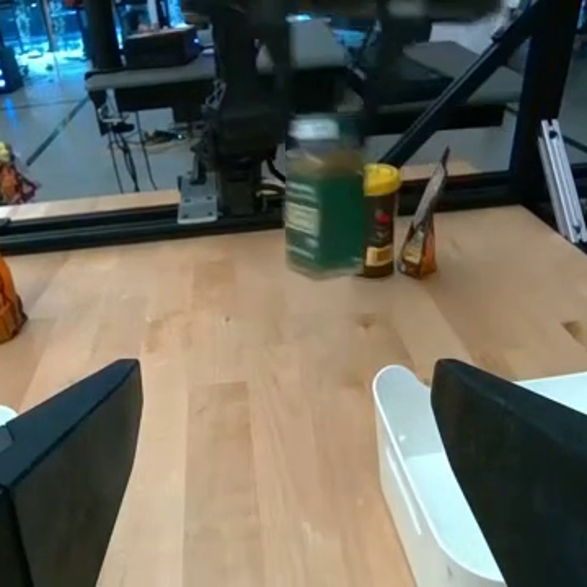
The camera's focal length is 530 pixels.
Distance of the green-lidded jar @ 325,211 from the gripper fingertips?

Distance from the fingertips to the green-lidded jar @ 325,211: 25.5 cm.

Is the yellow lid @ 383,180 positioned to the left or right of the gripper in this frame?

To grasp the yellow lid @ 383,180, the jaws have to slide right.

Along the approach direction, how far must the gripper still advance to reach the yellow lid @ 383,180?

In the gripper's forward direction, the gap from the tips to the yellow lid @ 383,180 measures 41.0 cm.

